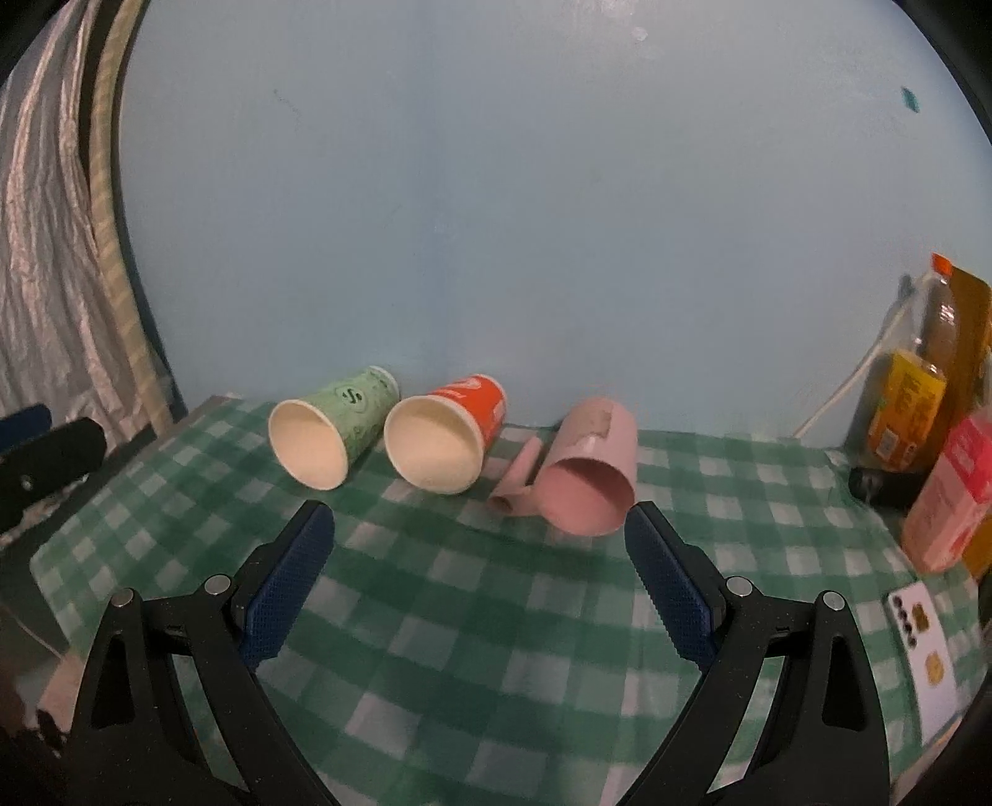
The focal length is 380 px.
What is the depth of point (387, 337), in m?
0.39
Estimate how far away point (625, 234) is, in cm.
29.1
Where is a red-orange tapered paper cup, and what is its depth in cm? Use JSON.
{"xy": [444, 443], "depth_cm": 33.7}
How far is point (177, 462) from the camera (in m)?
0.34
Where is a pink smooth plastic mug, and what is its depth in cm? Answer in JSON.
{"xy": [589, 478], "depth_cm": 31.4}
